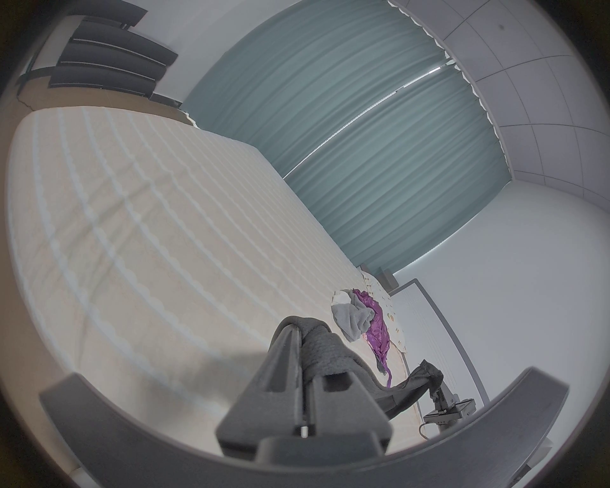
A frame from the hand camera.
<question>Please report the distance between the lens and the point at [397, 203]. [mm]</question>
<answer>1570 mm</answer>
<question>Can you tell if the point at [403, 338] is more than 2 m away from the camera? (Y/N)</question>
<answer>N</answer>
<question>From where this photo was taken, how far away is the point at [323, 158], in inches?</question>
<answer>58.8 in</answer>
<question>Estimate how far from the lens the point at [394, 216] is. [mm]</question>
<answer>1631 mm</answer>
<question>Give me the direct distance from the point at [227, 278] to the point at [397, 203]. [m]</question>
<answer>1.766 m</answer>
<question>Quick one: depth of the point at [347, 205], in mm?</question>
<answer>1651 mm</answer>
